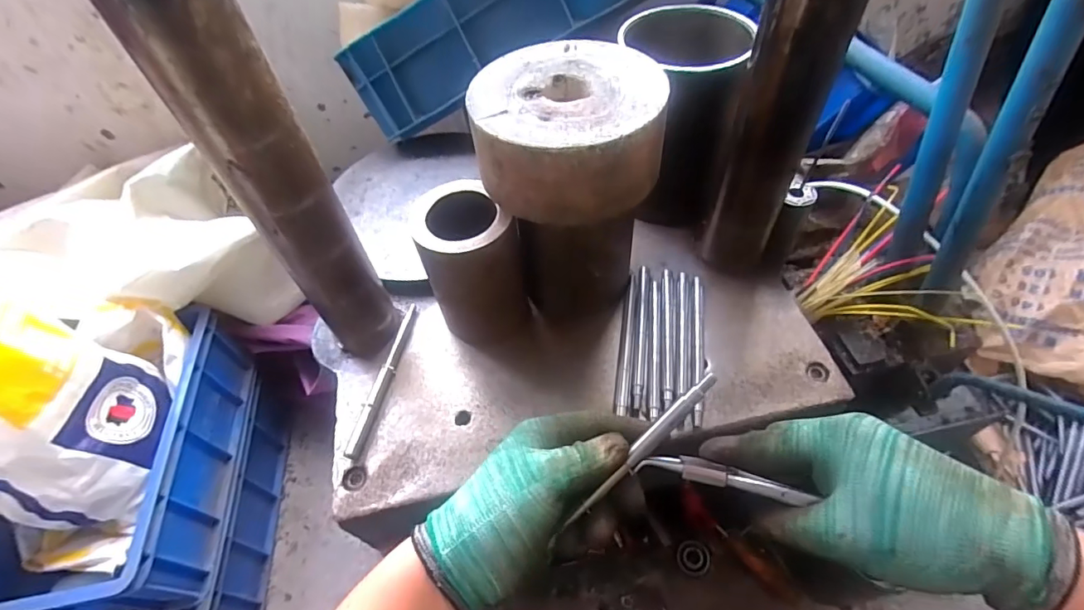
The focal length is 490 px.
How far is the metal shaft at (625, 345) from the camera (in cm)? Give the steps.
Endpoints: (632, 274), (622, 415)
Actual size ≈ 13.7 cm
Size in the image = √((632 - 622)² + (415 - 274)²) = 141 px
Depth = focal length · actual size / size in the image = 490 · 13.7 / 141 = 47.6 cm
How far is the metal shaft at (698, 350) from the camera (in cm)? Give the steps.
Endpoints: (701, 281), (698, 428)
Actual size ≈ 14.0 cm
Size in the image = √((701 - 698)² + (428 - 281)²) = 147 px
Depth = focal length · actual size / size in the image = 490 · 14.0 / 147 = 46.7 cm
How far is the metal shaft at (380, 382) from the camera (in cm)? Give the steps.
Endpoints: (414, 304), (350, 459)
Actual size ≈ 16.2 cm
Size in the image = √((414 - 350)² + (459 - 304)²) = 168 px
Depth = focal length · actual size / size in the image = 490 · 16.2 / 168 = 47.2 cm
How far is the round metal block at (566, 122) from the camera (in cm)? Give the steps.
Endpoints: (464, 104), (667, 104)
Actual size ≈ 15.9 cm
Size in the image = 667 - 464 = 203 px
Depth = focal length · actual size / size in the image = 490 · 15.9 / 203 = 38.4 cm
